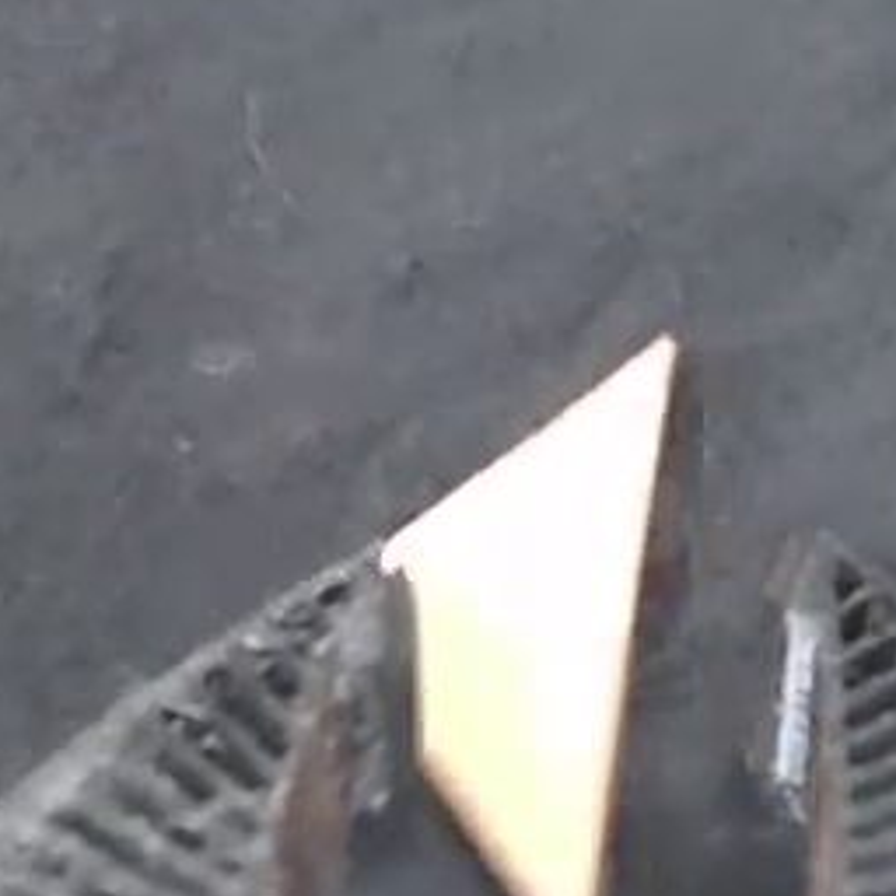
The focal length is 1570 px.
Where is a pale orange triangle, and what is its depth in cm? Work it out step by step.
Position in the image: (540, 642)
Endpoints: (415, 625), (630, 654)
Size in pixels = √((630 − 415)² + (654 − 625)²) = 217 px
Physical size ≈ 1.6 cm
Depth = focal length × physical size / size in pixels = 1570 × 1.6 / 217 = 11.6 cm
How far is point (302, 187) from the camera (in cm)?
12.7
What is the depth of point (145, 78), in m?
0.13
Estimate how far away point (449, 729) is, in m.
0.12
